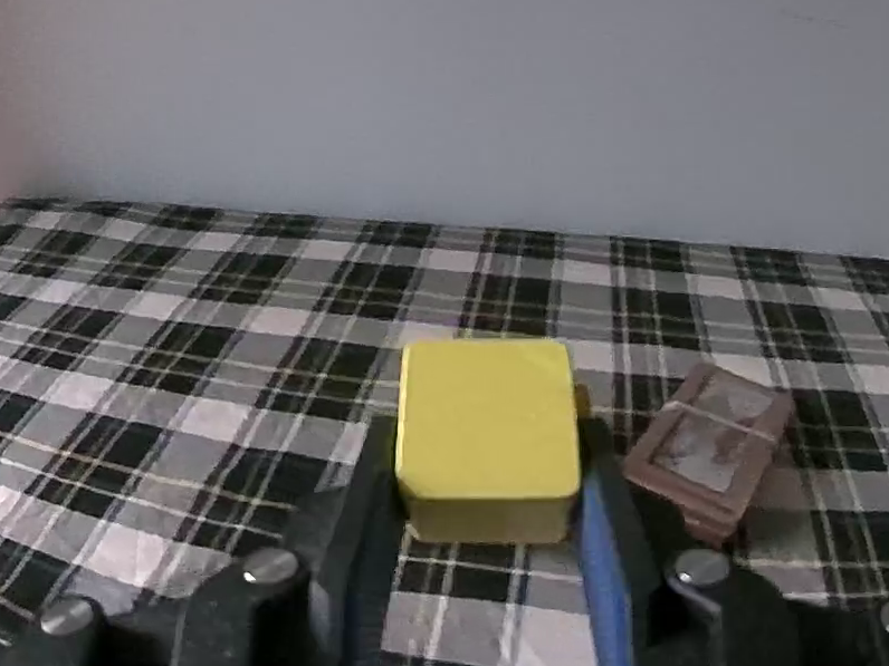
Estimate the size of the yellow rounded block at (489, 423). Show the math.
True size ≈ 3.5 cm
Edges: (489, 338), (489, 543)
Size in pixels = 543 - 338 = 205 px
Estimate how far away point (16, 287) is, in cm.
32.3
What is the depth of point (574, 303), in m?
0.33
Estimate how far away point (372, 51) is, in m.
0.36
